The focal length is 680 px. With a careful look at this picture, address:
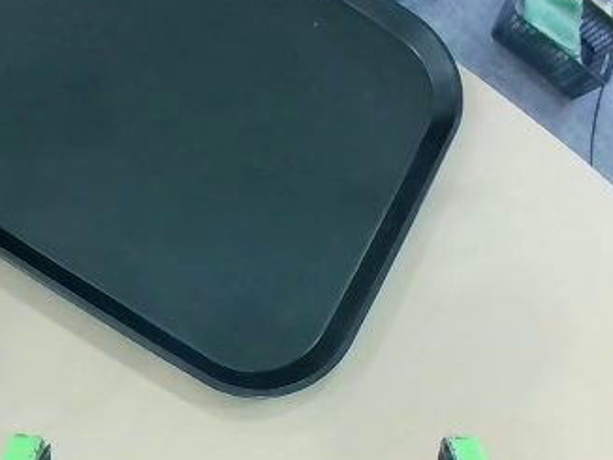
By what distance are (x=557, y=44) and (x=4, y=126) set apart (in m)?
1.436

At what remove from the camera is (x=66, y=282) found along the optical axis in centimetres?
33.1

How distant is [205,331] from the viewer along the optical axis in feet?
1.158

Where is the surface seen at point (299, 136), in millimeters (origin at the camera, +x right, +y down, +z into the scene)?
(-3, -55, 394)

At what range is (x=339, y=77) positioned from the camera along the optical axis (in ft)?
1.348

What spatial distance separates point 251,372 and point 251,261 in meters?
0.060

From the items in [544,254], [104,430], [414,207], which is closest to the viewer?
[104,430]

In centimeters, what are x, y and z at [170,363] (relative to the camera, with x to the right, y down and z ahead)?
(-6.8, 6.8, 33.5)

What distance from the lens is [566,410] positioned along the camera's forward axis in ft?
1.367

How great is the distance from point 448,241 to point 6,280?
0.258 m

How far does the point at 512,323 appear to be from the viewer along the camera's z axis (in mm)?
416

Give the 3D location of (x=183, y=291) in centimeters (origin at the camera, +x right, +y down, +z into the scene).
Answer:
(-6.5, 3.3, 35.4)

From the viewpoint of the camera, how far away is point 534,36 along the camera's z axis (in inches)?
59.48

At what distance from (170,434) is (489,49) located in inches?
56.55

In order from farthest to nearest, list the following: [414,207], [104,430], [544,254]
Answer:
[544,254] > [414,207] > [104,430]

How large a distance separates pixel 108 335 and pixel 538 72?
1.493m

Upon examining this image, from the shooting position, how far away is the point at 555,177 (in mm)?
452

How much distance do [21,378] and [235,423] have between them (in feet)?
0.378

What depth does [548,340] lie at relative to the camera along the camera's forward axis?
423mm

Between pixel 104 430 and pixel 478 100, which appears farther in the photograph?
pixel 478 100

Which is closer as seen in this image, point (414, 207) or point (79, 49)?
point (79, 49)

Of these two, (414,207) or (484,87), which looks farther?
(484,87)

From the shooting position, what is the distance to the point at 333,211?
390 mm
